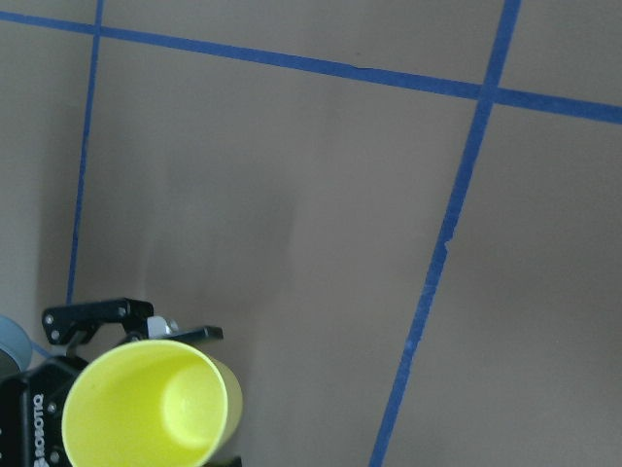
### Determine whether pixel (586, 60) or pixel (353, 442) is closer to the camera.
pixel (586, 60)

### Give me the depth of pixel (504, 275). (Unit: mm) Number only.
301

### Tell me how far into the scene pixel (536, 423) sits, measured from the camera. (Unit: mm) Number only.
301

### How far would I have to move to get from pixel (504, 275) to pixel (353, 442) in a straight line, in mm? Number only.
186

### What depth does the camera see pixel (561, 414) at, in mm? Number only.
293

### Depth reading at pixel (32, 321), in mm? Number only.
579

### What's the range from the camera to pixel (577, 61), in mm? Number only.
269

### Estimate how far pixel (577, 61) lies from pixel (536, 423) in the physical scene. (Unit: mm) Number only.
234

